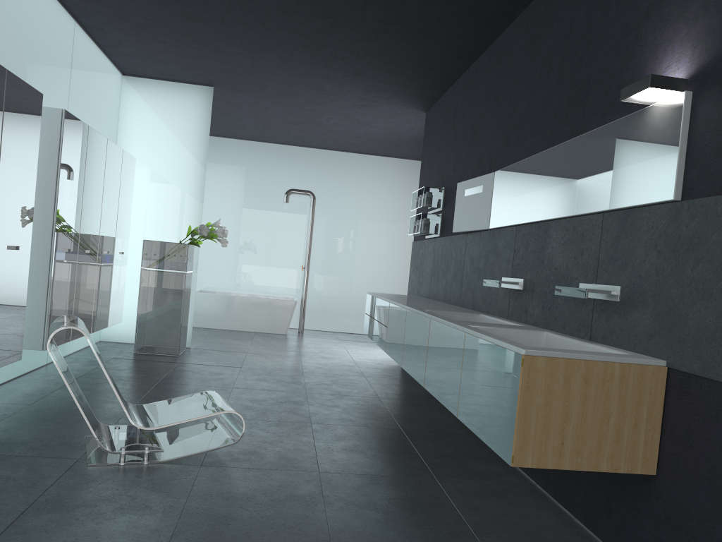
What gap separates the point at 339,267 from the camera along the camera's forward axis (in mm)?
13120

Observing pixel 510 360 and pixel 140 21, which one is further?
pixel 140 21

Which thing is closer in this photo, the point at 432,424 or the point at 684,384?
the point at 684,384

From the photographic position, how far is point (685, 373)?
2.90m

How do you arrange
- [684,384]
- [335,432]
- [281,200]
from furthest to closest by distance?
[281,200]
[335,432]
[684,384]

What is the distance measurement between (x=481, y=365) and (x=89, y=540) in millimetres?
2157

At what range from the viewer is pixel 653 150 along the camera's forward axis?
128 inches

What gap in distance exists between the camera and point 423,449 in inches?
196

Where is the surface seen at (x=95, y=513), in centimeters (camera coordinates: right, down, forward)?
(-137, 118, 323)

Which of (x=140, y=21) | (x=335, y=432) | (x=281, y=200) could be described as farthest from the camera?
(x=281, y=200)

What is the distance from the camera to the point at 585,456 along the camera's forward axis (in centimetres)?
298

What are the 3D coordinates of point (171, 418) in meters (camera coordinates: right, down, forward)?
(-1.27, 0.90, 4.19)

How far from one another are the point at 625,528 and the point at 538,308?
5.60 feet

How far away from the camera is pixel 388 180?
13172mm

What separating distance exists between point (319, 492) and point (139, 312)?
5181mm

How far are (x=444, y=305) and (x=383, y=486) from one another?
2895 millimetres

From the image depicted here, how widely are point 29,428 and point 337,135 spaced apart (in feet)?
27.0

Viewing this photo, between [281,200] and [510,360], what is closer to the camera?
[510,360]

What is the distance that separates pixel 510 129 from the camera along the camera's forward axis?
5.57 metres

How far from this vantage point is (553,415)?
9.70 feet

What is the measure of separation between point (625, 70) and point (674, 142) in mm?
831

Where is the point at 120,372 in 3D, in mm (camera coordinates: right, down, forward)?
(-2634, 968, 6858)

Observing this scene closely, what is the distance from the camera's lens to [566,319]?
4.11 metres
